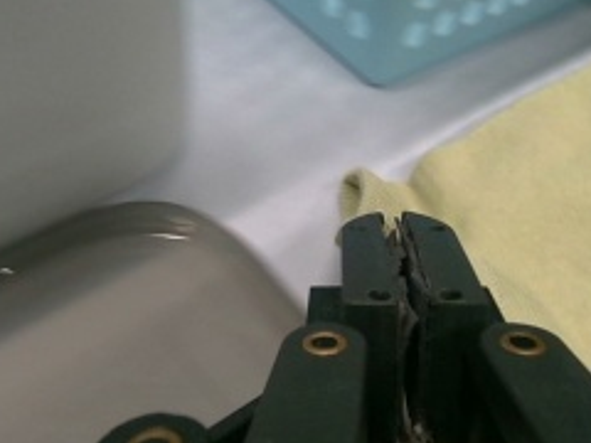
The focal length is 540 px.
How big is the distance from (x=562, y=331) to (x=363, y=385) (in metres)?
0.083

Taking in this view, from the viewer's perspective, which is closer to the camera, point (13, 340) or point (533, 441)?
point (533, 441)

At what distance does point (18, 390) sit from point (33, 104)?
64 mm

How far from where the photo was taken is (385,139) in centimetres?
18.5

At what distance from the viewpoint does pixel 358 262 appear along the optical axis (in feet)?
0.297

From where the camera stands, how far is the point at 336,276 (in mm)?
150

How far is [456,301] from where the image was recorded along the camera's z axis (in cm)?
7.5

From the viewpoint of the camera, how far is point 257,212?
16.2 centimetres

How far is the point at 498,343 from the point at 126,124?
0.109 meters

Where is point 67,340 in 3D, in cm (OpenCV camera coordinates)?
(-5.4, 2.9, 13.3)

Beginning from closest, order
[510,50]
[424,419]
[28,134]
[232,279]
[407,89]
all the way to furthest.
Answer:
[424,419] < [28,134] < [232,279] < [407,89] < [510,50]

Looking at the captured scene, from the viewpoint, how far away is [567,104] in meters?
0.166

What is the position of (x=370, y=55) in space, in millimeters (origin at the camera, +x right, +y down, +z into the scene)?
(27, -60, 191)

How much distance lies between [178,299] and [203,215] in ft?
0.092

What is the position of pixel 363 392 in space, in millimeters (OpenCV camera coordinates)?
(8, 20, 62)

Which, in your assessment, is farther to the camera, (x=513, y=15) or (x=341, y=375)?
(x=513, y=15)

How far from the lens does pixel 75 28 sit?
11.2 cm

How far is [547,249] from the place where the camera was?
5.29 inches

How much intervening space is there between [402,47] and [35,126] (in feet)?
0.402

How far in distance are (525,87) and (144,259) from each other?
0.159m

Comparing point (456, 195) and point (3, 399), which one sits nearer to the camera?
point (3, 399)

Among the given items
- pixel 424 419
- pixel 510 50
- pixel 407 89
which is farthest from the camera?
pixel 510 50

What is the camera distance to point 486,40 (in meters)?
0.220
